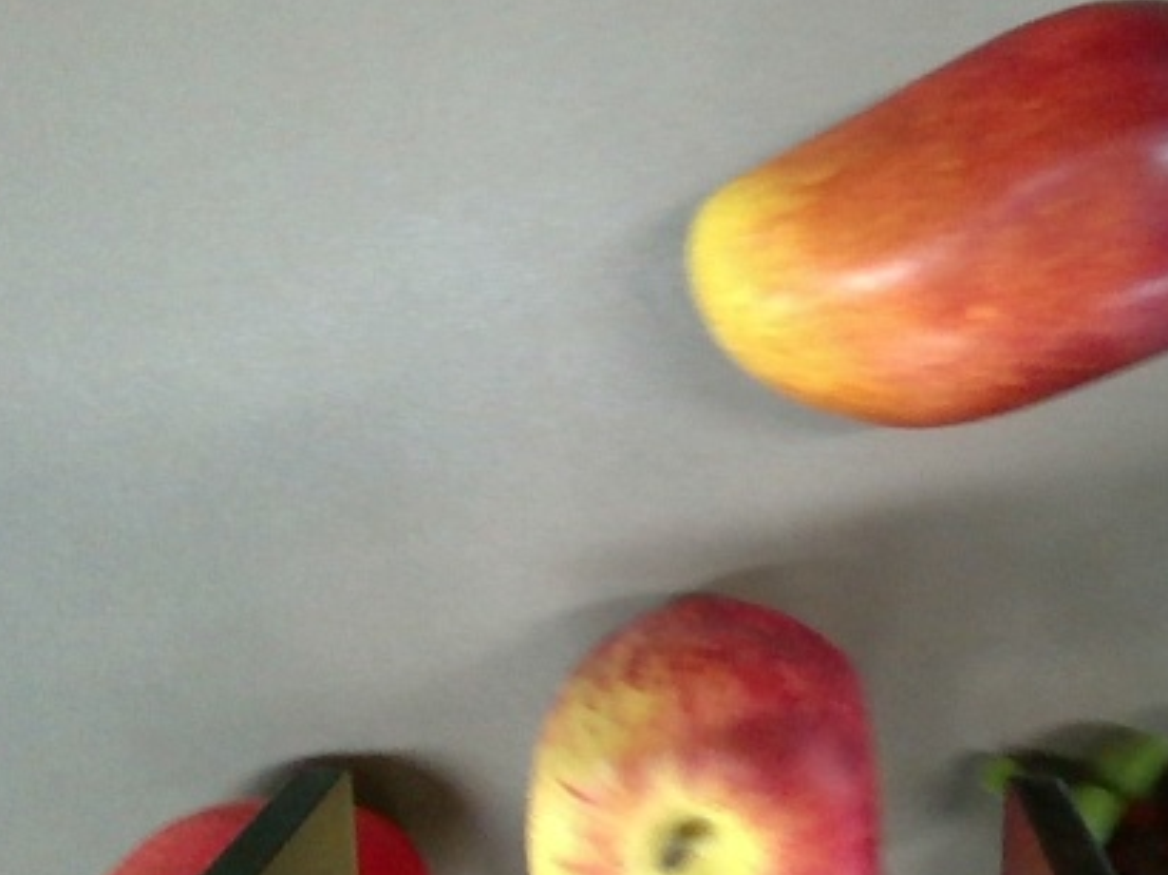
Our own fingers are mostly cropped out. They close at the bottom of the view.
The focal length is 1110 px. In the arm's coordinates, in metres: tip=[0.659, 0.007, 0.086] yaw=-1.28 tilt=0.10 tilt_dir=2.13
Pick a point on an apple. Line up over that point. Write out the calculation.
Apple: pixel (702, 776)
Going straight down, the gripper lands at: (703, 754)
Gap right in the image ≈ 0.000 m
Gap up in the image ≈ -0.004 m
Image right, in the arm's axes = (cos(yaw), sin(yaw)) = (cos(-1.28), sin(-1.28)) = (0.287, -0.958)
Image up, in the arm's axes = (-sin(yaw), cos(yaw)) = (0.958, 0.287)
Move = gap right × image right + gap up × image up = 0.000 × (0.287, -0.958) + (-0.004) × (0.958, 0.287) = (-0.004, -0.001) m
Target = tip + move = (0.659, 0.007) + (-0.004, -0.001) = (0.655, 0.006) m
Distance to move = √((-0.004)² + (-0.001)²) = 0.004 m
Lined up to begin with (within 0.02 m)? 0.004 < 0.02, so yes
